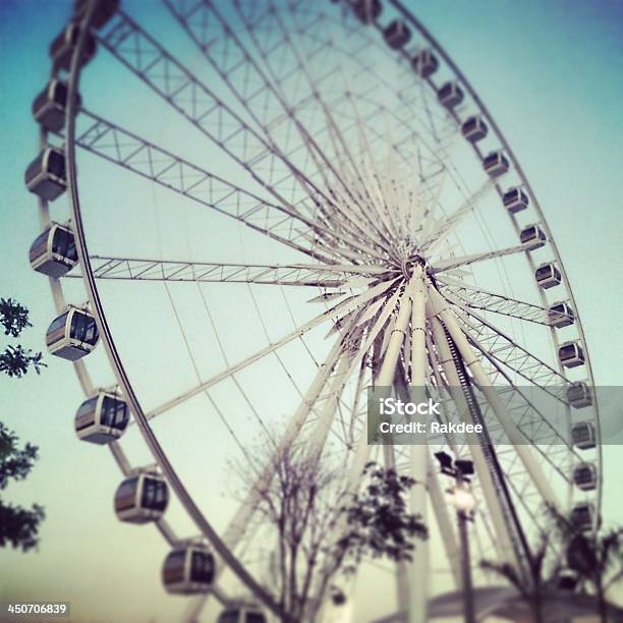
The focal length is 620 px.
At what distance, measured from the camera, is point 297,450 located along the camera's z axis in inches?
630

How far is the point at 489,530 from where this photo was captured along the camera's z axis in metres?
16.3

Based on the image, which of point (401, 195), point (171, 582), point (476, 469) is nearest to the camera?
point (171, 582)

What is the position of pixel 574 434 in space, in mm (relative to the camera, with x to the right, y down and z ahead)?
(8820, 4111, 20719)

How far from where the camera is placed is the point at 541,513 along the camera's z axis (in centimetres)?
1584

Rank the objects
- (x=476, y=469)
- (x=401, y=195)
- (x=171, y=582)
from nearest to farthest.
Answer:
(x=171, y=582) → (x=476, y=469) → (x=401, y=195)

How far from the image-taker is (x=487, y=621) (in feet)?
41.6

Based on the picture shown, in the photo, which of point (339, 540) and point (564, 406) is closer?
point (339, 540)

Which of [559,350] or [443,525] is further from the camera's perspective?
[559,350]

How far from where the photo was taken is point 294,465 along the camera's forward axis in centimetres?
1545

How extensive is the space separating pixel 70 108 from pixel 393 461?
42.0ft

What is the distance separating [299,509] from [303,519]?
386 millimetres

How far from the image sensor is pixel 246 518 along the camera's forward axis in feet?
45.7

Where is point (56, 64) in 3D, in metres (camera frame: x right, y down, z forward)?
(-6.68, -6.46, 16.19)

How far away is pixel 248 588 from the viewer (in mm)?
12742

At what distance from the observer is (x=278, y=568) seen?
14172mm

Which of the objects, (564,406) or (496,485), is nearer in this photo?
(496,485)

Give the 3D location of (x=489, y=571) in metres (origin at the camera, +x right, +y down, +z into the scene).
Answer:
(3.81, 5.58, 13.25)

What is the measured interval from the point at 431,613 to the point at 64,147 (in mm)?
13474

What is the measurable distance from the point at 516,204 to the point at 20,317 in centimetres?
1839

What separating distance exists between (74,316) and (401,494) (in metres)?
9.96

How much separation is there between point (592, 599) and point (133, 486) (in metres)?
10.2

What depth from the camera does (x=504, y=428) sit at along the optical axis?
1627 centimetres
